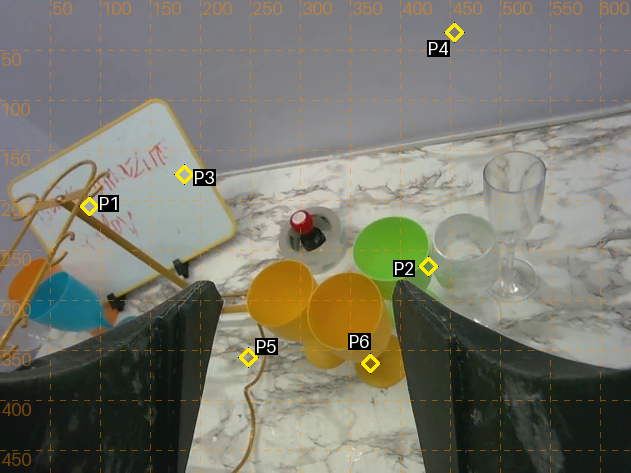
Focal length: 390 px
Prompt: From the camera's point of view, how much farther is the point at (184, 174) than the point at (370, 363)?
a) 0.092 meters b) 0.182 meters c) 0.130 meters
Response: b

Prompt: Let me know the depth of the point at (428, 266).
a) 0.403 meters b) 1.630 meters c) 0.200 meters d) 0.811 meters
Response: a

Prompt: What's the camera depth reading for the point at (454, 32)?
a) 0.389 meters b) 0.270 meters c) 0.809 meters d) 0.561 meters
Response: d

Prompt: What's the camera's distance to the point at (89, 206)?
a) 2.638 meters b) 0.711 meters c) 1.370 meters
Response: b

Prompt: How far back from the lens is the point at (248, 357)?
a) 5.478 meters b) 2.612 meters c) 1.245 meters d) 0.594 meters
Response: d

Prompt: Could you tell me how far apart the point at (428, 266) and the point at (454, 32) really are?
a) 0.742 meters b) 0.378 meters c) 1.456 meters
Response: b

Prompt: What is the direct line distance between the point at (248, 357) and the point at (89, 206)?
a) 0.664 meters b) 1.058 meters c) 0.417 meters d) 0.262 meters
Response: c

